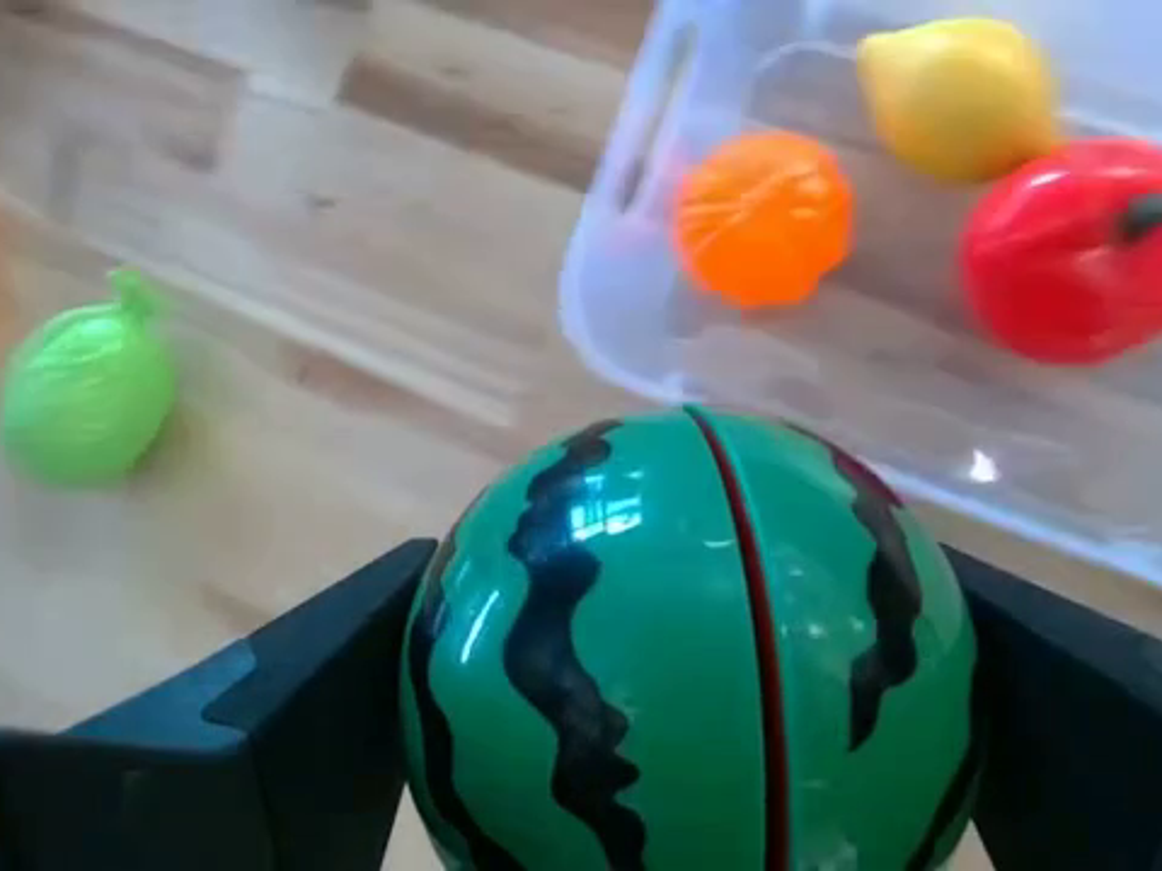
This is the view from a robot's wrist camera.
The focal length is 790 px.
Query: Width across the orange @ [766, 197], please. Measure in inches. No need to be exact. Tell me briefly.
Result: 2 inches, roughly.
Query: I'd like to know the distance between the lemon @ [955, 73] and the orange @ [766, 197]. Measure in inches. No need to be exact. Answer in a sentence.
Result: I get 2 inches.
